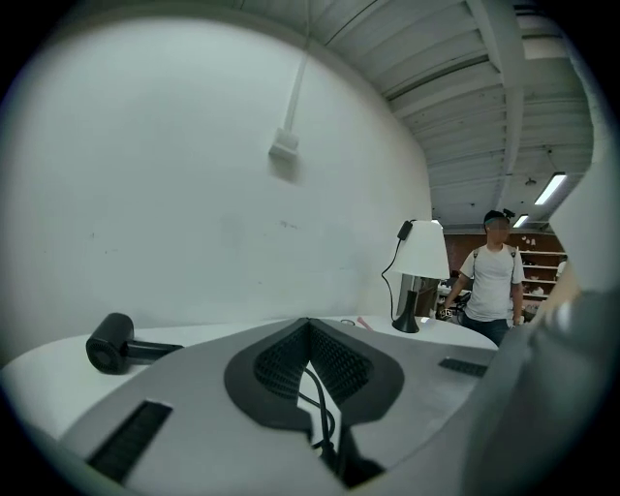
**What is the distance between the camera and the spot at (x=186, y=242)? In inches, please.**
11.9 inches

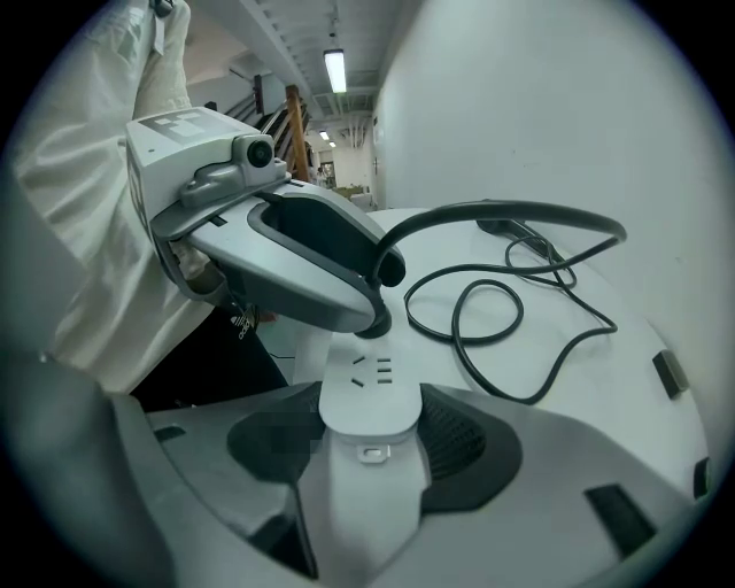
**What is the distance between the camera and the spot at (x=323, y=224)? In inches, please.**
4.4 inches

